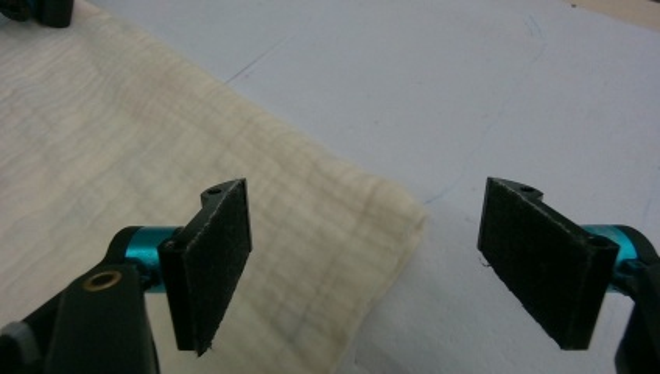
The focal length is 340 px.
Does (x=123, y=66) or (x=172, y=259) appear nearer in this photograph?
(x=172, y=259)

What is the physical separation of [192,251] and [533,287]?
7.9 cm

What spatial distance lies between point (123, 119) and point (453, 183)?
17.3 centimetres

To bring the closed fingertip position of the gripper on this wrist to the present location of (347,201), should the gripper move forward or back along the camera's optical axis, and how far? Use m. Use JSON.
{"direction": "forward", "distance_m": 0.038}

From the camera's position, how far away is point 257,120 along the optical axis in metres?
0.177

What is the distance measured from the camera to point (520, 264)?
0.281 ft

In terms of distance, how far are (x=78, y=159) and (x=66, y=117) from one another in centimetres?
3.4

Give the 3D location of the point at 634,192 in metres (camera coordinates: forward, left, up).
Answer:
(0.147, -0.134, -0.003)

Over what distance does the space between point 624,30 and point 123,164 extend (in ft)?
0.968

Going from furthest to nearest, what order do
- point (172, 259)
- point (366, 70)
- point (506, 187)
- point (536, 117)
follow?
point (366, 70) → point (536, 117) → point (506, 187) → point (172, 259)

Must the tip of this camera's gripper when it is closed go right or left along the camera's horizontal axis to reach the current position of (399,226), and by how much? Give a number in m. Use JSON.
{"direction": "right", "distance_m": 0.021}

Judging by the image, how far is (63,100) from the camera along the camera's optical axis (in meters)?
0.191

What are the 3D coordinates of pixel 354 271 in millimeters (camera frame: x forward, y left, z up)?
(134, -10, -34)

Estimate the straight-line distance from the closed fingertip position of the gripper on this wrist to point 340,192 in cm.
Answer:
4.1

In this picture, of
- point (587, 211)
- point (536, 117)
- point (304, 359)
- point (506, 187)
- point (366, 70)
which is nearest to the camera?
point (506, 187)

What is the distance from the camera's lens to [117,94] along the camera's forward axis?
19.2 cm

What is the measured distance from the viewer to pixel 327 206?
150 millimetres

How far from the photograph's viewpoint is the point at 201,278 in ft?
0.234

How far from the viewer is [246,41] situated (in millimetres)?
212

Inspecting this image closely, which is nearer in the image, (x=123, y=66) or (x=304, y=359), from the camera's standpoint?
(x=304, y=359)

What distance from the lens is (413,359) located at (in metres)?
0.117

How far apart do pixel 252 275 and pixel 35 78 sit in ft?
0.620

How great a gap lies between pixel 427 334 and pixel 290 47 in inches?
6.82

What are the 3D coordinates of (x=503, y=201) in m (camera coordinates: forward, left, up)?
(0.092, -0.047, -0.004)

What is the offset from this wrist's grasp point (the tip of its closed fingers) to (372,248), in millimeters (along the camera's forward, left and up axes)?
(26, -9, -19)

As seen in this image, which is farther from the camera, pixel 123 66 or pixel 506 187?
pixel 123 66

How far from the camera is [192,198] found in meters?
0.154
